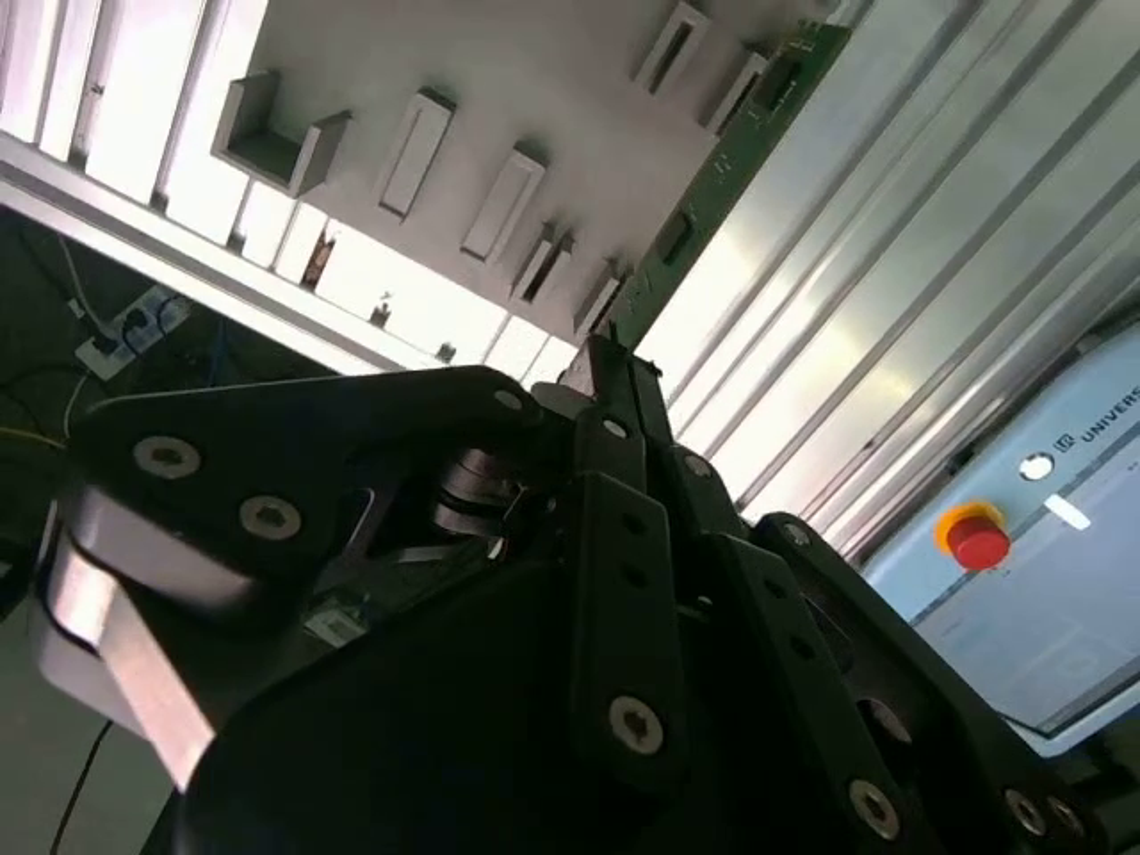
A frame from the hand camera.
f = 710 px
Does the red button @ (978, 537) lie within pixel columns 0 to width / 2? -> no
Would tapping the red button @ (978, 537) from the left move it closer to the middle of the image? -> no
